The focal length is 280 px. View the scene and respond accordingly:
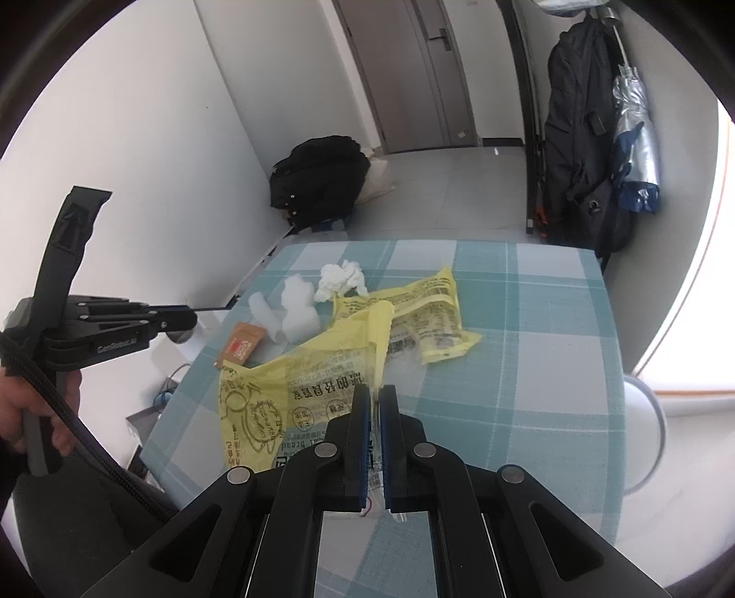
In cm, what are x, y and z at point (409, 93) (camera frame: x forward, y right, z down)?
(174.5, 28.6, -183.2)

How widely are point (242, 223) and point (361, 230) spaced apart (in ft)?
1.808

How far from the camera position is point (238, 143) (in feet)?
3.175

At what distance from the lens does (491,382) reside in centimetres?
19.5

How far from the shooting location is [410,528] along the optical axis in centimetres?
14.2

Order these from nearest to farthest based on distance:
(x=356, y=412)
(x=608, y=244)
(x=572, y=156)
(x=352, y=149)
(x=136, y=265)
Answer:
1. (x=356, y=412)
2. (x=572, y=156)
3. (x=608, y=244)
4. (x=136, y=265)
5. (x=352, y=149)

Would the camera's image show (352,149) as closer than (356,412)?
No

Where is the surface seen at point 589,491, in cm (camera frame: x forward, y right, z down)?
(11.4, 13.5, 10.8)

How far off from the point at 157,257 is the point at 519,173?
185.3 centimetres

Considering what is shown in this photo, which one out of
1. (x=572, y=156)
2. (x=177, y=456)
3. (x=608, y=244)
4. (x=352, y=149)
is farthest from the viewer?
(x=352, y=149)

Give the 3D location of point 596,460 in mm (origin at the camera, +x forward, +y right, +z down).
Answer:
(126, 144, 92)

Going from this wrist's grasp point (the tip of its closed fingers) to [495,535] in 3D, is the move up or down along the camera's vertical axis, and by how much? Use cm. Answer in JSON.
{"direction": "down", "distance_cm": 1.9}

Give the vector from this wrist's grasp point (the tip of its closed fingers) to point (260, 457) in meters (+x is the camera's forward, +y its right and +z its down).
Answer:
(0.009, -0.066, 0.041)

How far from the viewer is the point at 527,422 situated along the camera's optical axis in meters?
0.164

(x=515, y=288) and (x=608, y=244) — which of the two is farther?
(x=608, y=244)

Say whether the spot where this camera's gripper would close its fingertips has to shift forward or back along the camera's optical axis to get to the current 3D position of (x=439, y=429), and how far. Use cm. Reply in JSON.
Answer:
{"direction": "forward", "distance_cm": 5.4}

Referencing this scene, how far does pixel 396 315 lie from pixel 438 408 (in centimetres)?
8.9

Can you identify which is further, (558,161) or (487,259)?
(558,161)

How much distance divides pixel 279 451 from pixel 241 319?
0.799 feet

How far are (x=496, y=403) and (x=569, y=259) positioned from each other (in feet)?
0.611

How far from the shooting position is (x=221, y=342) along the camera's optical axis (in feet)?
1.030

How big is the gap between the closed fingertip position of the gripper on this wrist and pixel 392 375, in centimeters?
9.7

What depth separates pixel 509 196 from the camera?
3.928 feet

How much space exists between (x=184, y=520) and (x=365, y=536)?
0.142m

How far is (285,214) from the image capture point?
131.0 centimetres

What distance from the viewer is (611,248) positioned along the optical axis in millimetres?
361

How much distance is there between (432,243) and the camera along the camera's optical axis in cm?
32.7
